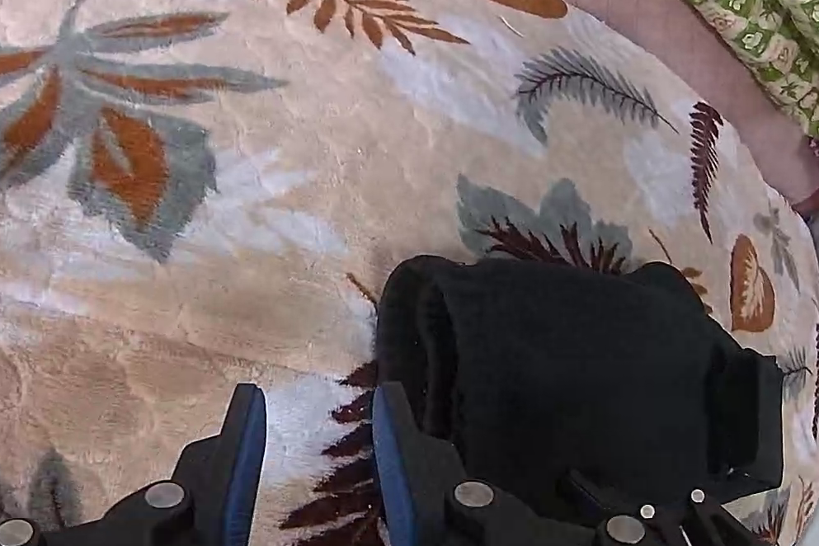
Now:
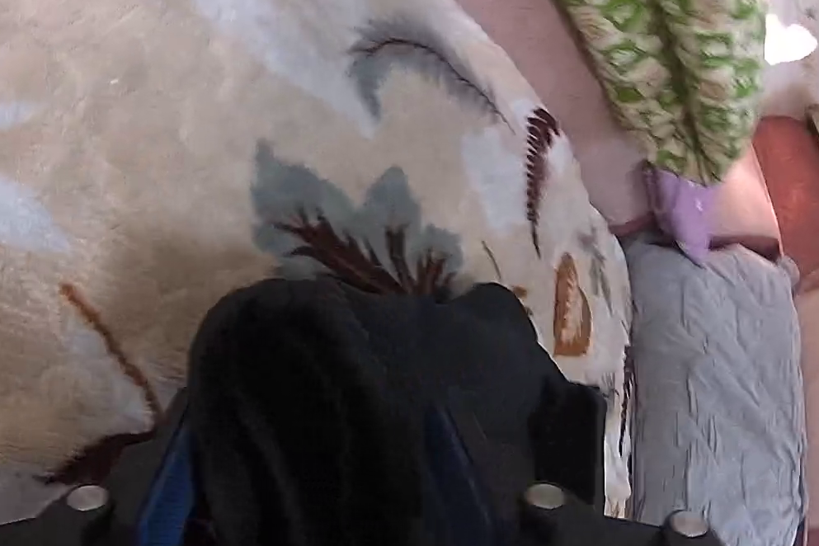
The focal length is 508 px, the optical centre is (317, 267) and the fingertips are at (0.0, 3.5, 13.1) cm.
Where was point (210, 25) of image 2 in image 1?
[410, 100]
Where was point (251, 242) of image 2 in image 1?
[461, 243]
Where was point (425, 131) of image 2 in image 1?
[589, 146]
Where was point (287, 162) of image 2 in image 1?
[481, 187]
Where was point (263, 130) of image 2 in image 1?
[460, 167]
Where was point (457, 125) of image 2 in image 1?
[618, 136]
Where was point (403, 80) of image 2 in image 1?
[564, 107]
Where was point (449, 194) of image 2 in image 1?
[615, 195]
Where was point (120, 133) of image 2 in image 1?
[368, 182]
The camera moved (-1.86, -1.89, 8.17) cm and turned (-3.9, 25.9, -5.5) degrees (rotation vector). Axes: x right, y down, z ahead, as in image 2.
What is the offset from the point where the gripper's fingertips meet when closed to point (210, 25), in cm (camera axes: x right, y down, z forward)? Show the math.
In image 1: (410, 100)
Lens distortion: too large to triangulate
Depth ~ 16.7 cm
Right of the camera ~ -3.9 cm
Down from the camera ~ -8.8 cm
From the fingertips = (right, down, depth) - fingertips = (-3.9, -8.8, 16.7) - (0.0, 3.5, 13.1) = (-3.9, -12.3, 3.6) cm
If I closed now, would that point be between the fingertips? no
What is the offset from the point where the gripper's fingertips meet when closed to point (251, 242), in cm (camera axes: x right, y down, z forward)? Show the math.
In image 1: (461, 243)
Lens distortion: small
With the camera's turn undone = (461, 243) rotated by (3.9, -25.9, 5.5) degrees = (230, 211)
Parallax in y = 211 - 242 = -31 px
Pixels from centre = 211 - 267 = -56 px
Depth = (focal length * move down - pixels from centre * move ahead) / parallax = (508 * (-1.89) - (-56) * 8.17) / (-31) = (-960.12 - (-457.52)) / (-31) = -502.6 / (-31) = 16.2 cm
Right of the camera = (x - centre x) * depth / focal length = (251 - 317) * 16.2 / 508 = -2.1 cm
Down from the camera = (y - centre y) * depth / focal length = (242 - 267) * 16.2 / 508 = -0.8 cm
From the fingertips = (right, down, depth) - fingertips = (-2.1, -0.8, 16.2) - (0.0, 3.5, 13.1) = (-2.1, -4.3, 3.1) cm
If I closed now, would that point be between the fingertips? no
